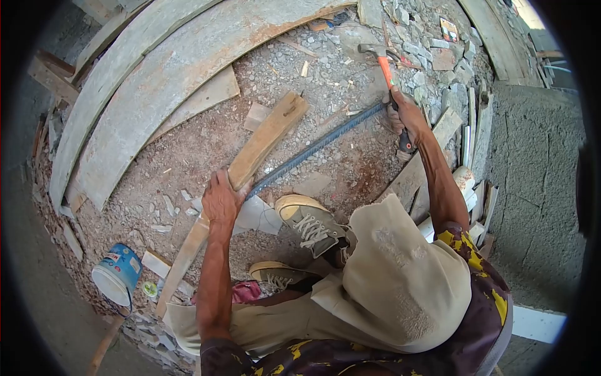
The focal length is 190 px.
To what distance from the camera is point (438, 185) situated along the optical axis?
30.9 centimetres

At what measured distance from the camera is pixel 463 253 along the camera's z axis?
18.1cm

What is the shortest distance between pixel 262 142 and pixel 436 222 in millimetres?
388

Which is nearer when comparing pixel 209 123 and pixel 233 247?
pixel 209 123

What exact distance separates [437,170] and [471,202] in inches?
15.26

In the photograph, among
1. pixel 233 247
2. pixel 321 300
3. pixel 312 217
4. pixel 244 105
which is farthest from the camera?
pixel 233 247

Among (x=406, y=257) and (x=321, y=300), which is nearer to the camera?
(x=406, y=257)

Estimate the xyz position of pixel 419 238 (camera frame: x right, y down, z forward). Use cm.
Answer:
(11.1, 4.4, 14.8)

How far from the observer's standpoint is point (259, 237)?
0.57 metres

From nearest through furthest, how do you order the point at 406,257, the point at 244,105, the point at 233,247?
the point at 406,257
the point at 244,105
the point at 233,247

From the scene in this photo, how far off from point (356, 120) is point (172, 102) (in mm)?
427

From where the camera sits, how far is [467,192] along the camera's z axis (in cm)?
44.9

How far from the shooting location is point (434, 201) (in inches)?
12.56

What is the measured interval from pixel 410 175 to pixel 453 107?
287mm

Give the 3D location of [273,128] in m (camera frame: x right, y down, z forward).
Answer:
(-0.048, -0.119, 0.358)

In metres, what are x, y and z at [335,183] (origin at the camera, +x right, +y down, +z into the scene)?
(0.098, -0.017, 0.504)

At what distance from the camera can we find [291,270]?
576 mm

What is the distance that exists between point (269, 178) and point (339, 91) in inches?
11.01

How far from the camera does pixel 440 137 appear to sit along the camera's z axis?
1.430 feet

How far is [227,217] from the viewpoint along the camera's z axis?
0.40m

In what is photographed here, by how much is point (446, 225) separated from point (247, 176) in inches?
16.94

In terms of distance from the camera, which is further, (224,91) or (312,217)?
(312,217)

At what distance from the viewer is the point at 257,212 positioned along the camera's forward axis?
20.44 inches
